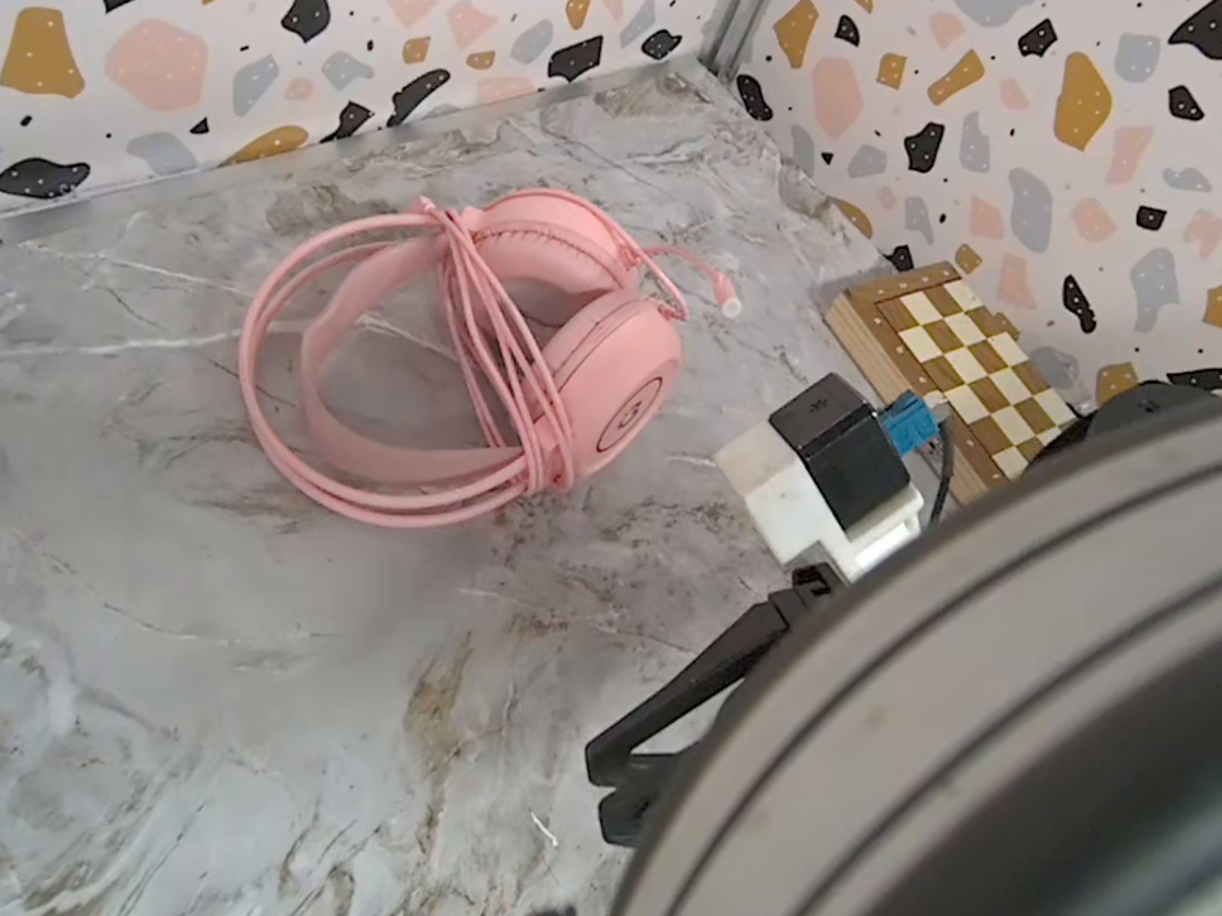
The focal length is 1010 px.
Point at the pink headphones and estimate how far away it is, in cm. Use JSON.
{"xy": [576, 386], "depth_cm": 50.8}
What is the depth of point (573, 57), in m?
0.809
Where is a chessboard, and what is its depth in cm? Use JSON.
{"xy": [925, 342], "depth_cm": 71.1}
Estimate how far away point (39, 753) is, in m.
0.410
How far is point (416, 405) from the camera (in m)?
0.568
